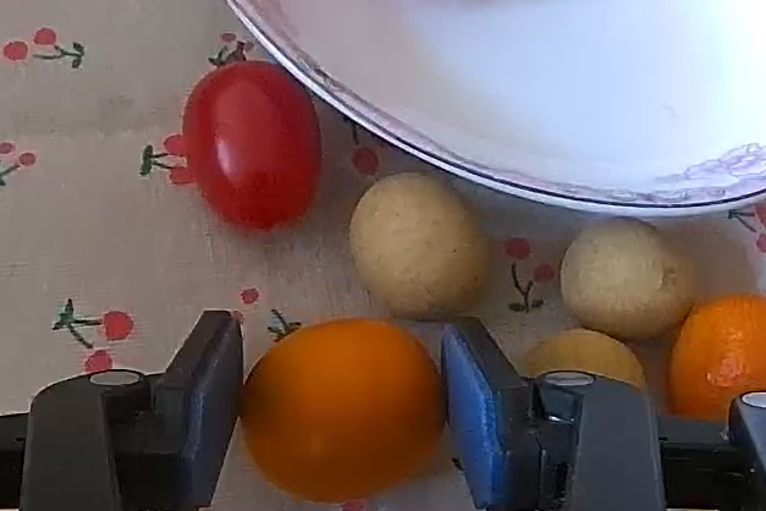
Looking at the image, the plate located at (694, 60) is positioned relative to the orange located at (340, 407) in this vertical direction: up.
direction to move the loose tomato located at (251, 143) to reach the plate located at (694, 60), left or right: right
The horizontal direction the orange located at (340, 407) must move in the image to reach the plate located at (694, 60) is right.
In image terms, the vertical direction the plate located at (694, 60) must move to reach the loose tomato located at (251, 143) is down.
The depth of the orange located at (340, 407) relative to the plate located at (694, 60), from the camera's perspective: closer.
